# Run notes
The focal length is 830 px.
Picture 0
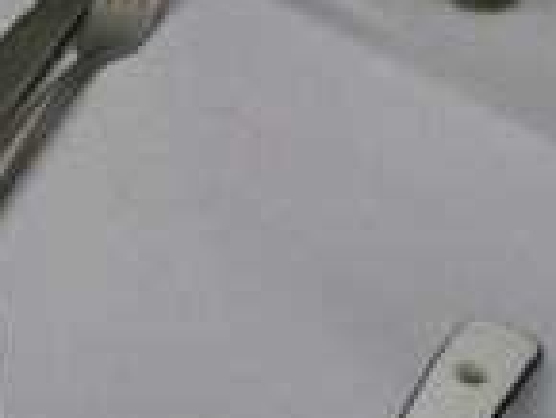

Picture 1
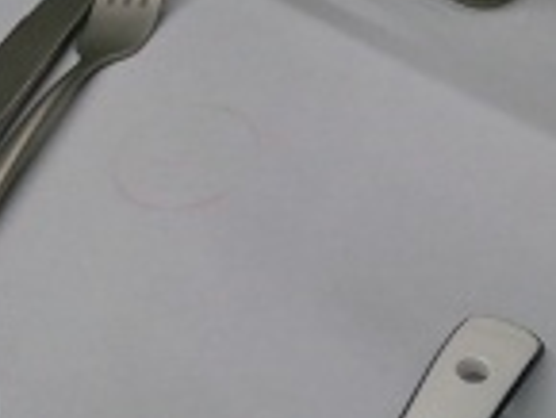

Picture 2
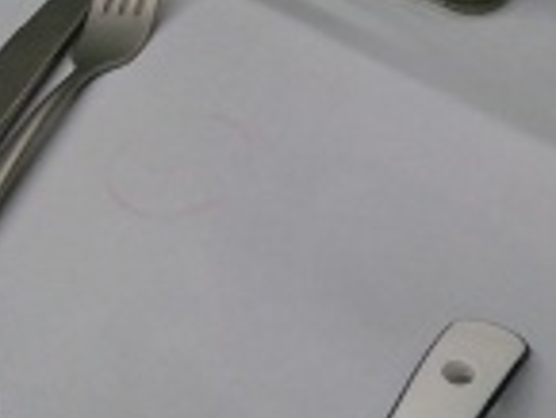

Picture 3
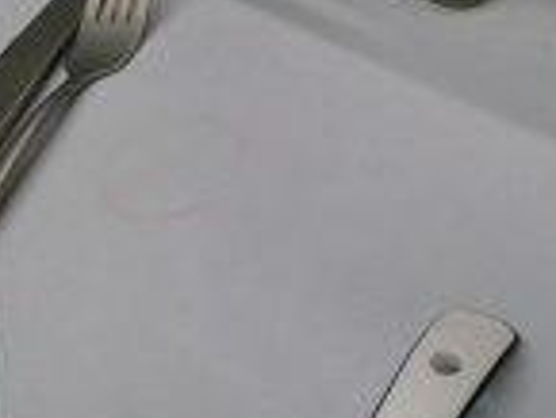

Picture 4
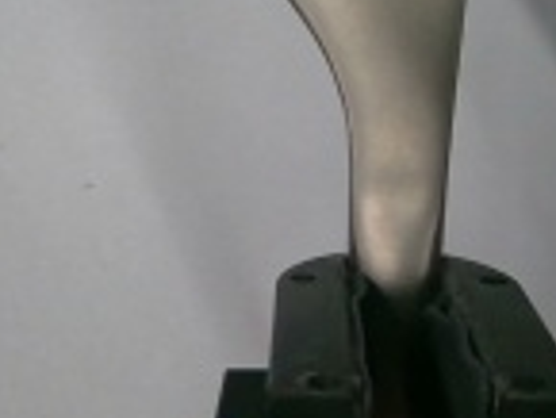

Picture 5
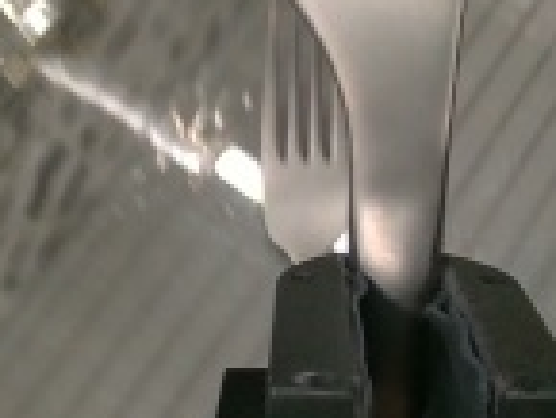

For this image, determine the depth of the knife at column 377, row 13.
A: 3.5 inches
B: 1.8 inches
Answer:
A
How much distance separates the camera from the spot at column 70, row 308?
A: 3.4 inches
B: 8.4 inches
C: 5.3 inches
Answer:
B
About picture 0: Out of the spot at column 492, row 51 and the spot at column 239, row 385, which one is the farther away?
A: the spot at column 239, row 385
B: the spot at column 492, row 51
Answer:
B
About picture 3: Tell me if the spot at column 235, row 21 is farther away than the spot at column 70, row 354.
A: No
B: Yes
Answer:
B
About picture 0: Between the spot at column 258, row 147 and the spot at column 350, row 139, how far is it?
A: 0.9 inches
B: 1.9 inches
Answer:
A
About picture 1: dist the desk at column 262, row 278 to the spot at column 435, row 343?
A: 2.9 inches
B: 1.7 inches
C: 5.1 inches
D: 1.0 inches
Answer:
B
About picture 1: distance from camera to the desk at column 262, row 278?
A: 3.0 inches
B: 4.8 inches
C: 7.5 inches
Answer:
C
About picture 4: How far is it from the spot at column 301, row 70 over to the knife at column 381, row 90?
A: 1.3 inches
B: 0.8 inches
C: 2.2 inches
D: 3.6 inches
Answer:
D
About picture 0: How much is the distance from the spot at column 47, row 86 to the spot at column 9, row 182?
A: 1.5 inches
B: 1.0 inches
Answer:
A
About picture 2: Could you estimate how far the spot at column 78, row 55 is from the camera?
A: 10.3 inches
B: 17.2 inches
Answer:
A
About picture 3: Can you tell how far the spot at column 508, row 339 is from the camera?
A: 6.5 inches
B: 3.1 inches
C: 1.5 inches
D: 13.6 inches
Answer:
A
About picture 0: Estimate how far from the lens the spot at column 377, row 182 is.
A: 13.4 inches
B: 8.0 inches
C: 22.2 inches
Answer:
B
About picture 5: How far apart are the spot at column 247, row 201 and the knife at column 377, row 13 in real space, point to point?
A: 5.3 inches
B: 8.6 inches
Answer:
A
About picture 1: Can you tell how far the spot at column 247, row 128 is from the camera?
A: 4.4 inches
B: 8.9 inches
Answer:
B
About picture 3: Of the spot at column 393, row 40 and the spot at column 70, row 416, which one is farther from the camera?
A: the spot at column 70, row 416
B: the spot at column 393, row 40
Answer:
B
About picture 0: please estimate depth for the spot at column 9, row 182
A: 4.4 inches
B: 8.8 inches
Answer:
B
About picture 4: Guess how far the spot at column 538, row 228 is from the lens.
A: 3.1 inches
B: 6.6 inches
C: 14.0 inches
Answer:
B
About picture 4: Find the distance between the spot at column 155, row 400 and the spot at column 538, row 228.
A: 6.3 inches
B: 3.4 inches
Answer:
B
